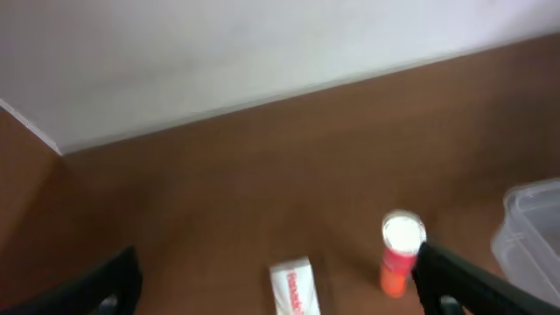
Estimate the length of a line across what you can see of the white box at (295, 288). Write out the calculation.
Physical size ≈ 5.0 cm
Edges: (273, 293), (315, 285)
Apparent size = sqrt((315 - 273)^2 + (293 - 285)^2) = 43 px
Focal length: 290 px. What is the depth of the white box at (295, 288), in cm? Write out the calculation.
Depth = focal length * physical size / apparent size = 290 * 5.0 / 43 = 33.7 cm
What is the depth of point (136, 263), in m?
0.092
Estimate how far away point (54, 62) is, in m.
0.519
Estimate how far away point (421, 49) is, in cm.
57.5
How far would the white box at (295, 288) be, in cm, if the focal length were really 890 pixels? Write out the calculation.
Depth = focal length * physical size / apparent size = 890 * 5.0 / 43 = 103.5 cm
